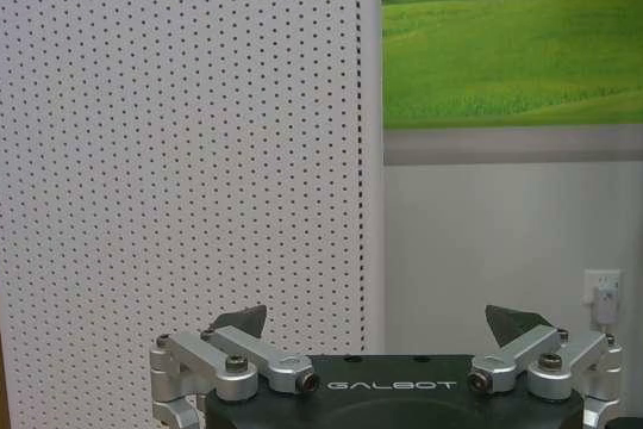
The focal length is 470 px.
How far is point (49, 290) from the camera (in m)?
0.65
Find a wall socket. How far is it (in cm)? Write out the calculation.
Location: (595, 278)
Edges: (584, 287), (620, 287)
Span in the image = 620 - 584 = 36 px
True span: about 8.2 cm
Depth = focal length * true span / span in the image = 470 * 8.2 / 36 = 107.1 cm
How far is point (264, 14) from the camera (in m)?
0.58
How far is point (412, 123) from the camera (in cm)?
108.5
